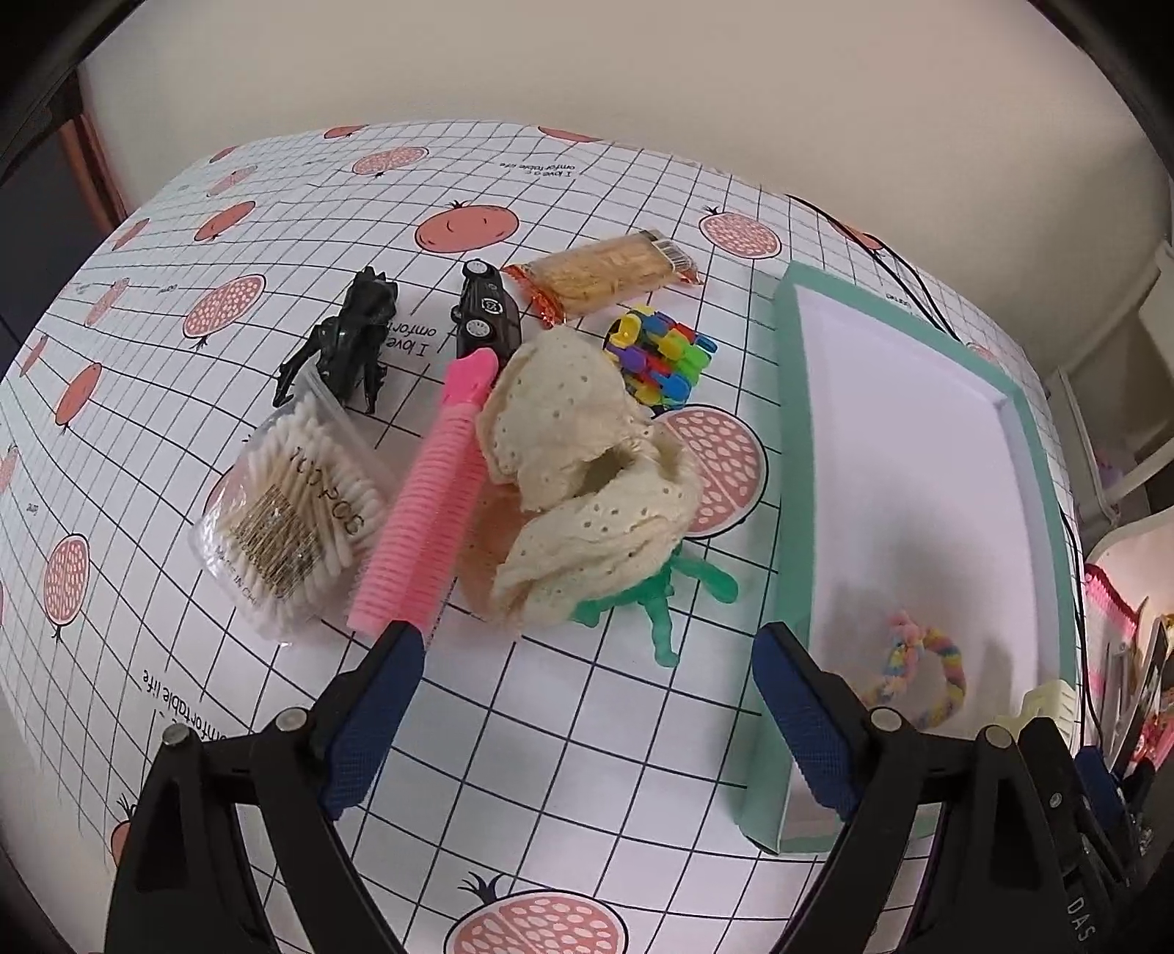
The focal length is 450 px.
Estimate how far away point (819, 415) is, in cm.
20.8
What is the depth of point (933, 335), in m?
0.224
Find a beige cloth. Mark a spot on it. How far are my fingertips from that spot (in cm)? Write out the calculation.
Where the fingertips would meet: at (584, 622), depth ~ 13.1 cm
Beige cloth: at (613, 485), depth ~ 12.8 cm
Ahead = object depth - fingertip depth = 12.8 - 13.1 = -0.3 cm
Right of the fingertips ~ 0.8 cm
Down from the fingertips ~ -4.0 cm
Distance = sqrt(ahead**2 + right**2 + down**2) = sqrt((-0.3)**2 + 0.8**2 + (-4.0)**2) = 4.1 cm
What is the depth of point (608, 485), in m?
0.128
